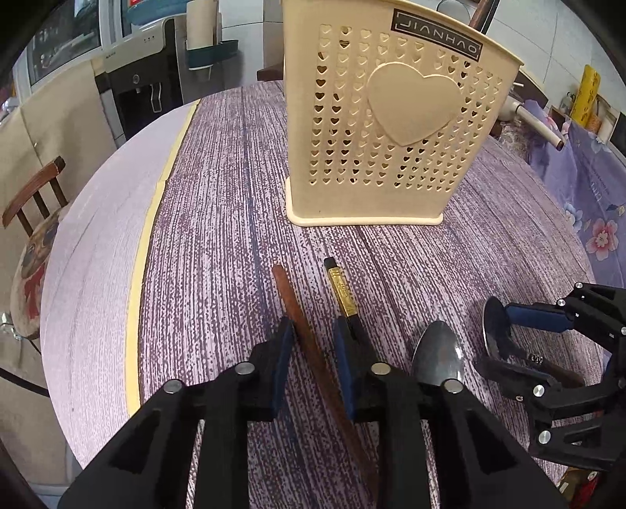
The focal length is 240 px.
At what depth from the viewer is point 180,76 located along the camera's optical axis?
441 mm

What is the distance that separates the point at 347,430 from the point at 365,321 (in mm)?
62

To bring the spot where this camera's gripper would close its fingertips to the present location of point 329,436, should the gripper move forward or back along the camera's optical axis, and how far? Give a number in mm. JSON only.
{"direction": "back", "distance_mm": 35}

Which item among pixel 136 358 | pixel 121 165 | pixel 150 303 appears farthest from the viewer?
pixel 121 165

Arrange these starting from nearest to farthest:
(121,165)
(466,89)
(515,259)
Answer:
(466,89) < (515,259) < (121,165)

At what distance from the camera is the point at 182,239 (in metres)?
0.157

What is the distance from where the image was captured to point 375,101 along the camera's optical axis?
96 mm

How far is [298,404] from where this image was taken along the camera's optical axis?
0.341ft

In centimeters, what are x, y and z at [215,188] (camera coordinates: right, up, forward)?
(-8.6, 6.5, 19.1)

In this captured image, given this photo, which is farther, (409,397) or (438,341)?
(438,341)

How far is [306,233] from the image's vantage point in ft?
0.547

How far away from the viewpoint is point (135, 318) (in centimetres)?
12.0

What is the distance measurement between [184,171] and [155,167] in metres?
0.050

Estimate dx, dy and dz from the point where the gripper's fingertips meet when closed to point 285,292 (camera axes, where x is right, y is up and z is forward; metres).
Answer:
(-0.016, 0.018, 0.007)

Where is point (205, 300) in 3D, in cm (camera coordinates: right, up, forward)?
(-6.5, -2.3, 13.2)

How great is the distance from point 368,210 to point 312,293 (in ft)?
0.240

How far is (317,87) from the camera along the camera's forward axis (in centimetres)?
8.9

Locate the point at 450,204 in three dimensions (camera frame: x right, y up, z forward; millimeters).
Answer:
(130, 56, 198)

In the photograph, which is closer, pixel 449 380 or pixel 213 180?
pixel 449 380

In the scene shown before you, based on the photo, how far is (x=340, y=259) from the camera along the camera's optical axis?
0.155 metres

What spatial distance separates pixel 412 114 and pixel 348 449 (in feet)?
0.569

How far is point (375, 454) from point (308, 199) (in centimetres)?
15.5

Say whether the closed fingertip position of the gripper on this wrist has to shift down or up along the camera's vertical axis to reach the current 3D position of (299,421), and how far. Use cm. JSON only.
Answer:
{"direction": "down", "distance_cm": 4.3}

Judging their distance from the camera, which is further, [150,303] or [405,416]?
[150,303]

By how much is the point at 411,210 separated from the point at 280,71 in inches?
26.89

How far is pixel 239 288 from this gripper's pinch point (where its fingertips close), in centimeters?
4.9

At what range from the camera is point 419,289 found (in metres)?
0.145
